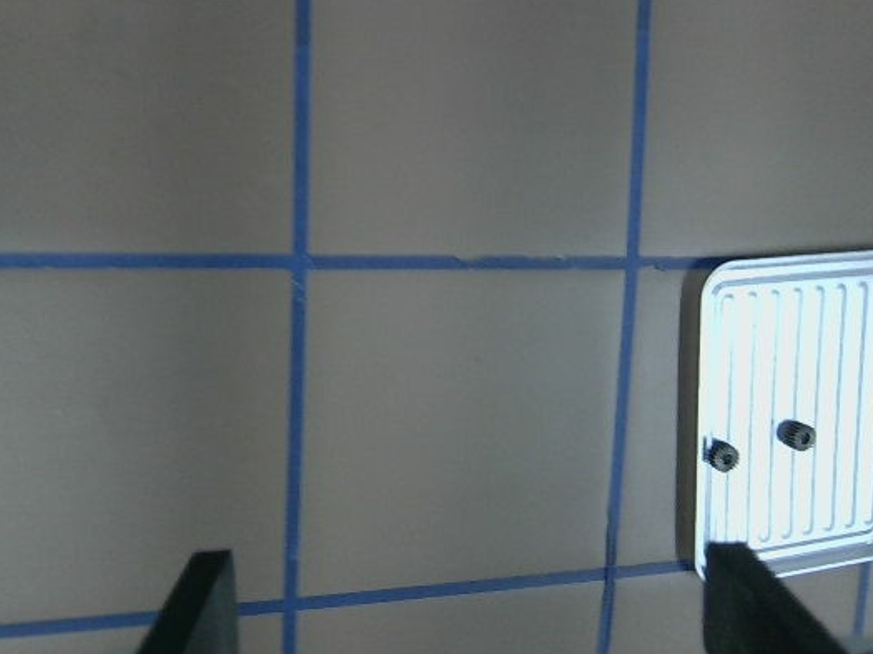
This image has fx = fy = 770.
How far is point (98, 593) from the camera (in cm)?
50.3
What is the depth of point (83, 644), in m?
0.51
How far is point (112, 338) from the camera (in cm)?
48.3
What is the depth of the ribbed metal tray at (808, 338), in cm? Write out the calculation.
True span: about 25.6 cm
Edge pixels: (805, 571), (811, 255)
Span in the image = sqrt((811 - 805)^2 + (571 - 255)^2) = 316 px
Distance = focal length * true span / span in the image = 770 * 25.6 / 316 = 62.4 cm
